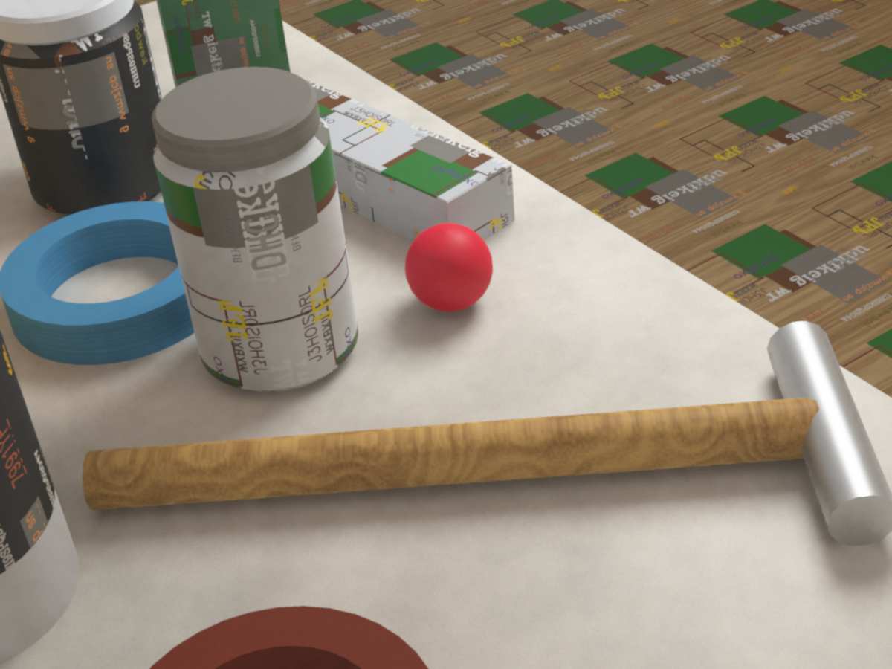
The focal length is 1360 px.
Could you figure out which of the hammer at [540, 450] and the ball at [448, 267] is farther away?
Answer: the ball
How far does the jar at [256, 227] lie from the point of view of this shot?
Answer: 57.0cm
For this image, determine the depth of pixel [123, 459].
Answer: 56.1cm
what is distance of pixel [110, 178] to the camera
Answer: 75.0cm
